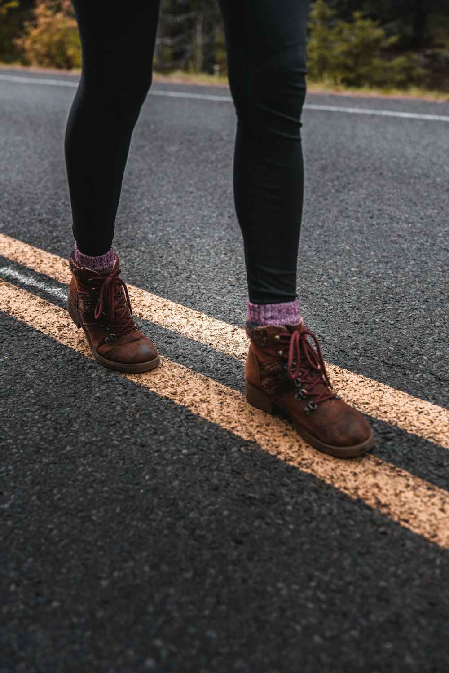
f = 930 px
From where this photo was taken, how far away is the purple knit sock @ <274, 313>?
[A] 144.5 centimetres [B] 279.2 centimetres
[A] 144.5 centimetres
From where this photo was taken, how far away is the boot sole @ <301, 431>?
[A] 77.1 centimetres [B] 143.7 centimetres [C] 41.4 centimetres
[B] 143.7 centimetres
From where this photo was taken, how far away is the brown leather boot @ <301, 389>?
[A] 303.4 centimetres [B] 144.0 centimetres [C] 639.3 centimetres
[B] 144.0 centimetres
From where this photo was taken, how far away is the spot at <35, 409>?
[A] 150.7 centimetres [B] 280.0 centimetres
[A] 150.7 centimetres
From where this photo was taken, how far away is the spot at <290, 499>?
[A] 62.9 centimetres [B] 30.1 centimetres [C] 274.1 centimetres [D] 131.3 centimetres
[D] 131.3 centimetres
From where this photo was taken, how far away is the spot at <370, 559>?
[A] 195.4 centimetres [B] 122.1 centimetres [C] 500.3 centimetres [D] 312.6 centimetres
[B] 122.1 centimetres
